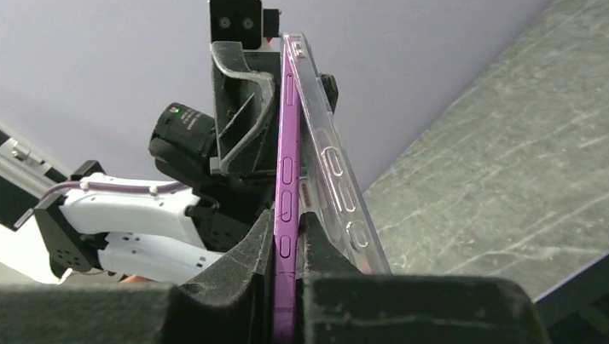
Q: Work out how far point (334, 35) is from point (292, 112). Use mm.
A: 572 mm or so.
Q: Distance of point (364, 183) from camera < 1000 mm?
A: Yes.
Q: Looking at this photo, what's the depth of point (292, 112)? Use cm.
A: Estimated at 14.3 cm.
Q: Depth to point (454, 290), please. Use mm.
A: The camera is 33 mm from point (454, 290).
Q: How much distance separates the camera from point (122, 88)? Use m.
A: 0.708 m, roughly.
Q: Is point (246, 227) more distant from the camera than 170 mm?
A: Yes.
